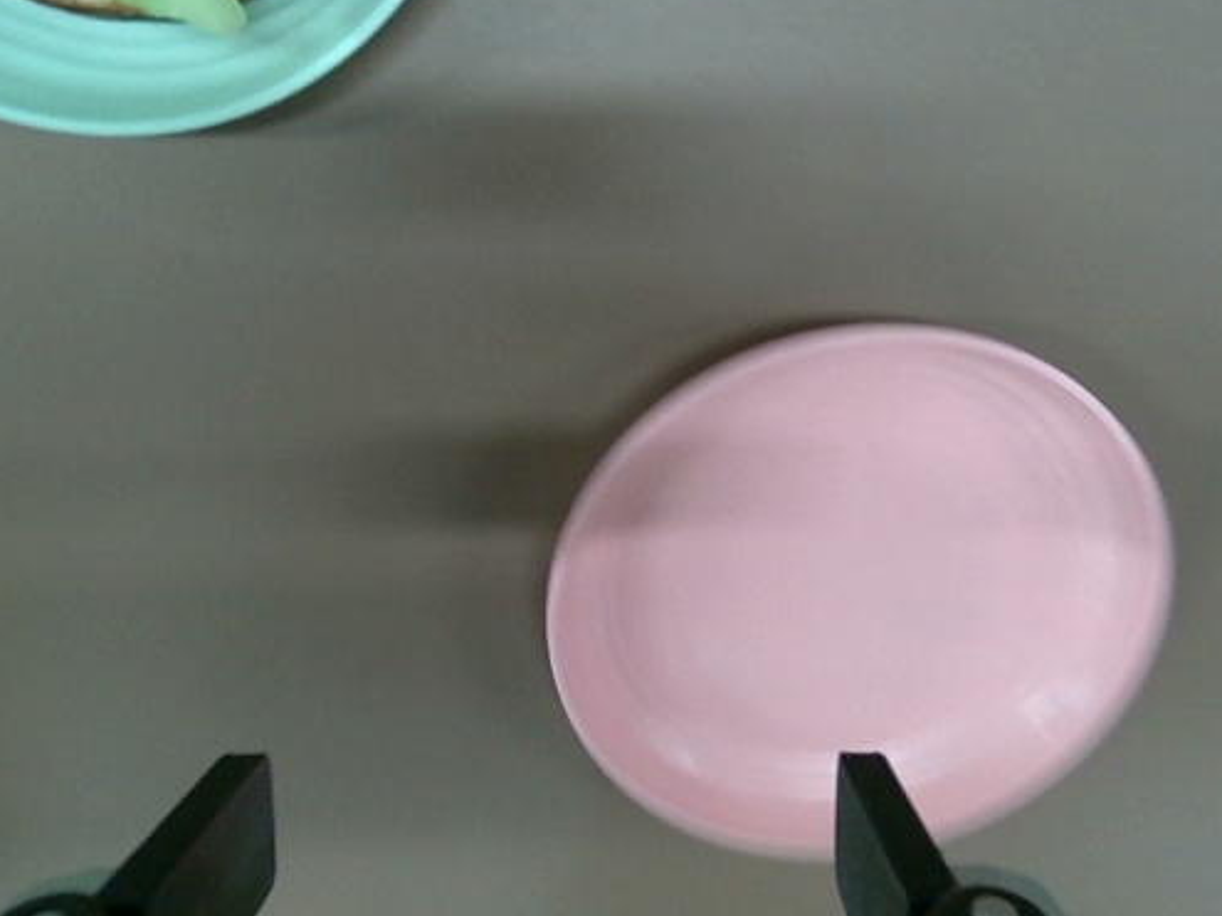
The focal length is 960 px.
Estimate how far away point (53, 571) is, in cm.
31.4
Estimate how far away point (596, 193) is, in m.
0.27
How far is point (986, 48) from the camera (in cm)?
26.2
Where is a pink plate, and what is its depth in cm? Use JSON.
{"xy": [860, 578], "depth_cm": 32.3}
